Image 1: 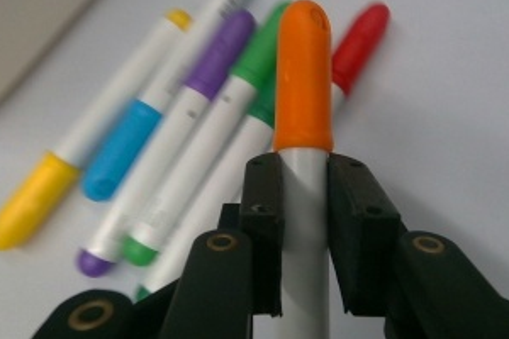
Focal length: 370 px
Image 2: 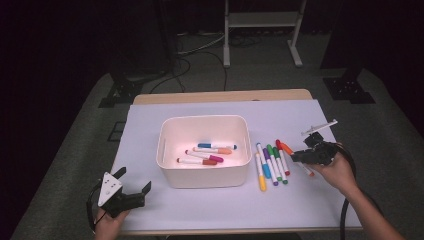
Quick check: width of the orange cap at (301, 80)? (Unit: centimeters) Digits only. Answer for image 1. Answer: 1.6
